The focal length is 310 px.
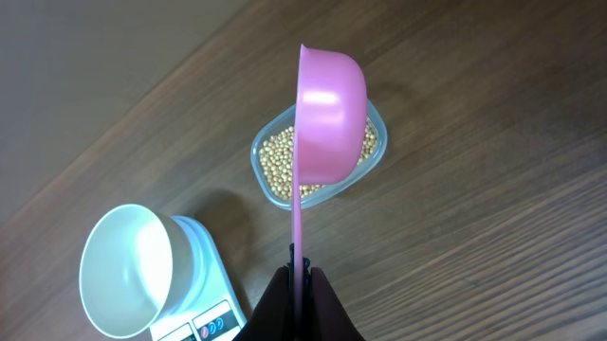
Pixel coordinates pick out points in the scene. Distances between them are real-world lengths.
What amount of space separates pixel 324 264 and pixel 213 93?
1.128ft

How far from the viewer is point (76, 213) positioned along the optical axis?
61.7 centimetres

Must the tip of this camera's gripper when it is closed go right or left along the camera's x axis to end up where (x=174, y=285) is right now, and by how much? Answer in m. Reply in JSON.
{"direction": "left", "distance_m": 0.153}

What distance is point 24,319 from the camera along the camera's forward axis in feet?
2.011

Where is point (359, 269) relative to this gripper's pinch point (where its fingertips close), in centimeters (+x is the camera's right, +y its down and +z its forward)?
(7.4, 8.8, 28.5)

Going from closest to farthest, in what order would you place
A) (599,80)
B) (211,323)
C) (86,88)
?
(599,80) < (211,323) < (86,88)

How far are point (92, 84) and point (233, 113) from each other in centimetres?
26.3

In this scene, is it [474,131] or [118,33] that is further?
[118,33]

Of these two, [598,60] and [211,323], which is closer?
[598,60]

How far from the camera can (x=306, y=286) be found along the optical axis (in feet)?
0.275

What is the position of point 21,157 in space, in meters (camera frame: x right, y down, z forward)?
(-0.541, -0.024, 0.590)

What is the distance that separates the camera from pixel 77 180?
0.638 metres

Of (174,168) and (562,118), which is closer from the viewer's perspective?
(562,118)

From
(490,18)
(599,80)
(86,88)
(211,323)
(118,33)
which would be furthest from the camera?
(86,88)

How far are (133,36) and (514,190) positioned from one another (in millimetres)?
587

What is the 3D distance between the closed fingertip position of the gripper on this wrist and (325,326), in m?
0.036

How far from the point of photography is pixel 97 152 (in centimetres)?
63.0

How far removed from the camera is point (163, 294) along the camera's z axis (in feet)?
1.440

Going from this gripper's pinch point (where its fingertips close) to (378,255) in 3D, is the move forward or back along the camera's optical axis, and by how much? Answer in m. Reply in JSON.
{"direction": "forward", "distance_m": 0.280}

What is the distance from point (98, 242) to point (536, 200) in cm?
55.5

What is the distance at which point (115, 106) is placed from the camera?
1.955 ft

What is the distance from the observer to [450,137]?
370 millimetres

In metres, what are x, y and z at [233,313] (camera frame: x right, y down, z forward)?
(-0.090, 0.194, 0.414)

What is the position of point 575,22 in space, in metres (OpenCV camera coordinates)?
(0.309, -0.166, 0.343)

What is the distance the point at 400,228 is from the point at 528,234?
0.129m

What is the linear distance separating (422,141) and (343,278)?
0.197 m

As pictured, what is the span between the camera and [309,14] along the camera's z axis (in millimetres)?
490
